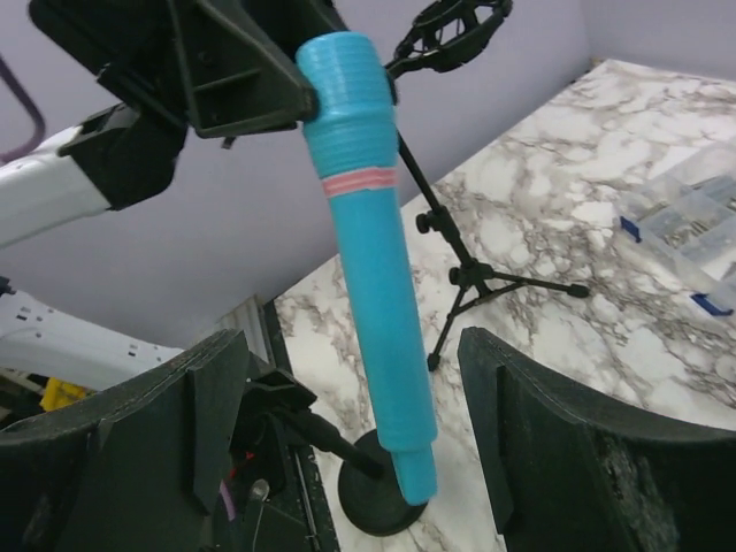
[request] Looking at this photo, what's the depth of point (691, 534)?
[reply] 48 millimeters
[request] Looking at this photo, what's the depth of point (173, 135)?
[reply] 315 millimeters
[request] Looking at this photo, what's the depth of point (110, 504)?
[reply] 72 millimeters
